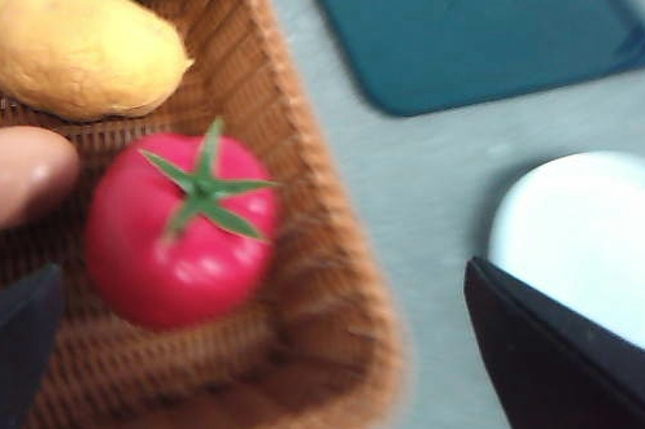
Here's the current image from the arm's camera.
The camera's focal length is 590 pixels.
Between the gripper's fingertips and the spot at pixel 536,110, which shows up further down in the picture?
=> The gripper's fingertips
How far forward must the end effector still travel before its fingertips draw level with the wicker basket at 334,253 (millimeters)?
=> 115 millimeters
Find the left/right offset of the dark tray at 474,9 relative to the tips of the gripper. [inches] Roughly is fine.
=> 6 inches to the right
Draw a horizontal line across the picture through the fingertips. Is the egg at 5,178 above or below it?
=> Above
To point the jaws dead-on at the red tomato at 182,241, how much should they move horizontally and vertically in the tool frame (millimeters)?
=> 33 millimeters to the left, 44 millimeters down
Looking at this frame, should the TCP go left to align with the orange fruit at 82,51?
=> Yes
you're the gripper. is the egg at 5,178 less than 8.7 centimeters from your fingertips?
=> No
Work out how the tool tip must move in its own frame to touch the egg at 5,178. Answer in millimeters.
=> 111 millimeters to the left, 34 millimeters down, 123 millimeters forward
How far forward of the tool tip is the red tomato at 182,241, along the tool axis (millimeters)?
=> 88 millimeters
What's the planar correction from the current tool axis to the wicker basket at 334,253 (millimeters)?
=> 28 millimeters to the right, 66 millimeters down
